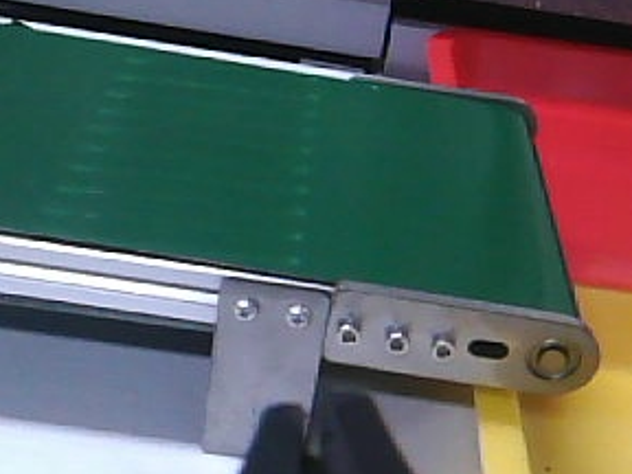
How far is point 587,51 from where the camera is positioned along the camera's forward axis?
0.612 meters

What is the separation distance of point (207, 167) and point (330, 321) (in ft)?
0.259

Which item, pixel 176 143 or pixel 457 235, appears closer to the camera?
pixel 457 235

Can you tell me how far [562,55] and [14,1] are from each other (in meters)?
0.322

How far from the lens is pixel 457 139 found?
0.416m

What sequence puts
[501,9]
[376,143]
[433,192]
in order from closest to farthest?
[433,192] → [376,143] → [501,9]

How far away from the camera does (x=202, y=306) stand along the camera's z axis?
1.066 feet

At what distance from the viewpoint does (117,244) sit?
1.058ft

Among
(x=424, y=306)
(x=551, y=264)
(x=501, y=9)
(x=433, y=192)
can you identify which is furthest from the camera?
(x=501, y=9)

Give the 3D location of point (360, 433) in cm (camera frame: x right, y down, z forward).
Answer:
(0.4, 1.9, 10.4)

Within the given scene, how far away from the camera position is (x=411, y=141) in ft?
1.340

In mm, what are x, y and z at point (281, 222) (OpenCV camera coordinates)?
(-11, -5, 345)

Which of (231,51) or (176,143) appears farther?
(231,51)

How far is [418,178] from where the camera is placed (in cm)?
38.4

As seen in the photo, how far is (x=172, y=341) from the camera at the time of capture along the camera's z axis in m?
0.396

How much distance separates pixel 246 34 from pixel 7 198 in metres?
0.326

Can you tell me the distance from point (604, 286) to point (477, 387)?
3.67 inches

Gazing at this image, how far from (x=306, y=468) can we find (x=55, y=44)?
14.48 inches

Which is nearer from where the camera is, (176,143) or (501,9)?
(176,143)

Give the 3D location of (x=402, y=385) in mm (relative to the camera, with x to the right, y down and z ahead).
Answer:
(30, 52, 383)

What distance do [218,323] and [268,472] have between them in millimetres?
231

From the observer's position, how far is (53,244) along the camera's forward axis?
318mm

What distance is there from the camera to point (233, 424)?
1.136ft
